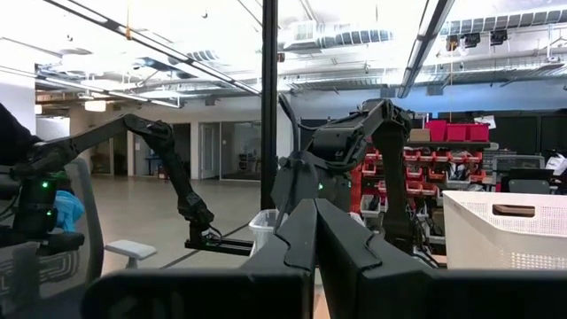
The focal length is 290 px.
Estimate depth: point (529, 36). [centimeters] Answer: I'd say 389.4cm.
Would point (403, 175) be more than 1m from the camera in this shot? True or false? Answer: False
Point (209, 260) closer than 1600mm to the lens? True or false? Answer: False
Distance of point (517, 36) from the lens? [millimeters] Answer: Close to 3928mm.
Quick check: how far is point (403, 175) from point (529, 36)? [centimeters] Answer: They're about 479.1cm apart.
